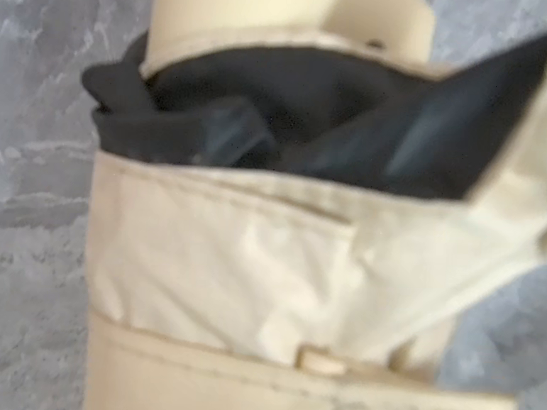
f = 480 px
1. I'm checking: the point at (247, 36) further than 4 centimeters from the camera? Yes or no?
Yes
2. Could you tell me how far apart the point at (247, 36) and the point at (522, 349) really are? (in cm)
10
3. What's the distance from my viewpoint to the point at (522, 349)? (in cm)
12
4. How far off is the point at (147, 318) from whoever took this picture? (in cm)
6
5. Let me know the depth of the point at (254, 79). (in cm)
7
